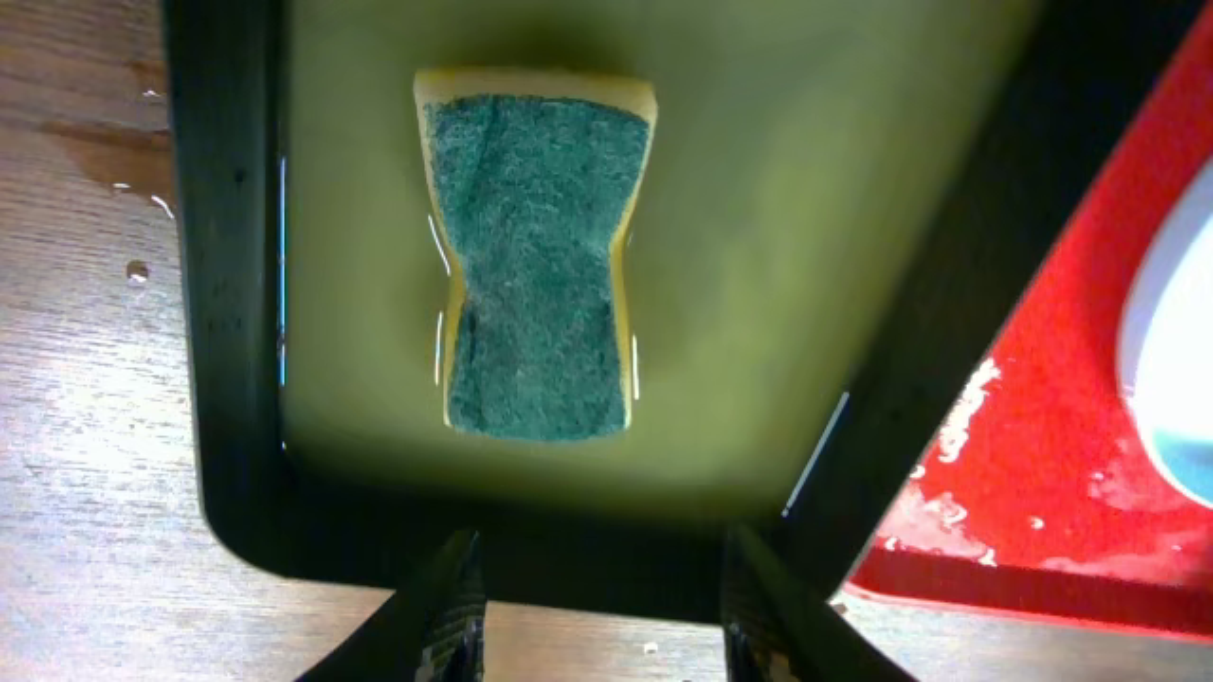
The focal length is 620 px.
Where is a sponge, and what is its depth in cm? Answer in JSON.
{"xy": [537, 135], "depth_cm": 13.6}
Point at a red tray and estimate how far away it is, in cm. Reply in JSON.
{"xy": [1037, 529], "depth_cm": 24.1}
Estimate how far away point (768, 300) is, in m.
0.182
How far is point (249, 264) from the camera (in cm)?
15.0
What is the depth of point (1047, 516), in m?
0.237
